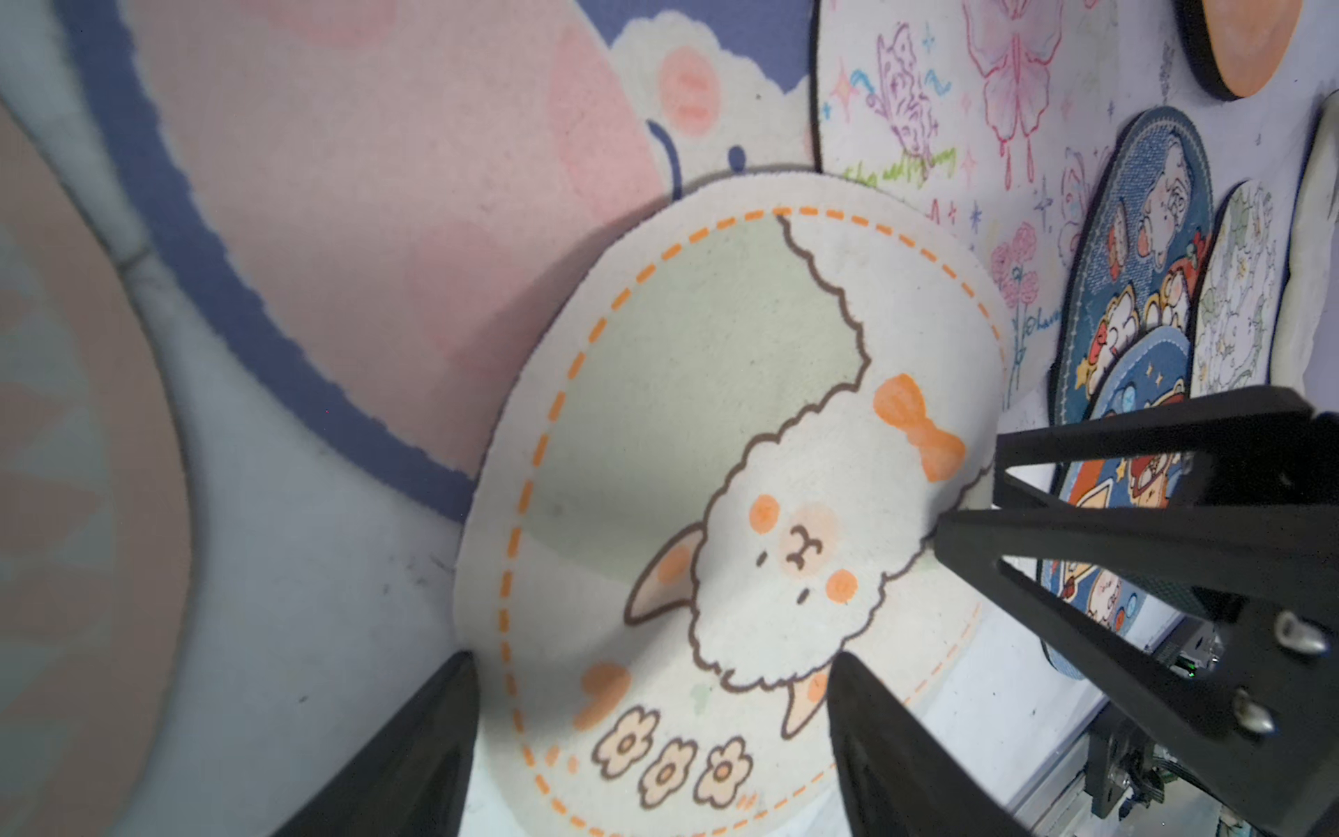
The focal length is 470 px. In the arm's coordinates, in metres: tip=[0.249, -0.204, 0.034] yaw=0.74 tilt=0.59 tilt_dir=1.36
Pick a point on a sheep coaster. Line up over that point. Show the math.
Sheep coaster: at (724, 436)
Spot straight below the gripper: (632, 639)
Gap right in the image ≈ 0.024 m
Gap up in the image ≈ 0.043 m
Image right, in the arm's axes = (cos(yaw), sin(yaw)) = (cos(0.74), sin(0.74)) = (0.738, 0.674)
Image up, in the arm's axes = (-sin(yaw), cos(yaw)) = (-0.674, 0.738)
Move = gap right × image right + gap up × image up = 0.024 × (0.738, 0.674) + 0.043 × (-0.674, 0.738) = (-0.011, 0.048) m
New position = tip + move = (0.249, -0.204) + (-0.011, 0.048) = (0.238, -0.156) m
Length of the move = √((-0.011)² + 0.048²) = 0.049 m
Lined up before the move (within 0.02 m)? 0.049 ≥ 0.02, so no
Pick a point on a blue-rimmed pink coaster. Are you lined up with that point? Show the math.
Blue-rimmed pink coaster: at (361, 217)
Spot straight below the gripper: (632, 639)
Gap right in the image ≈ -0.045 m
Gap up in the image ≈ 0.082 m
Image right, in the arm's axes = (cos(yaw), sin(yaw)) = (cos(0.74), sin(0.74)) = (0.738, 0.674)
Image up, in the arm's axes = (-sin(yaw), cos(yaw)) = (-0.674, 0.738)
Move = gap right × image right + gap up × image up = -0.045 × (0.738, 0.674) + 0.082 × (-0.674, 0.738) = (-0.088, 0.030) m
New position = tip + move = (0.249, -0.204) + (-0.088, 0.030) = (0.161, -0.174) m
Length of the move = √((-0.088)² + 0.030²) = 0.093 m
Lined up (within 0.02 m)? 0.093 ≥ 0.02, so no
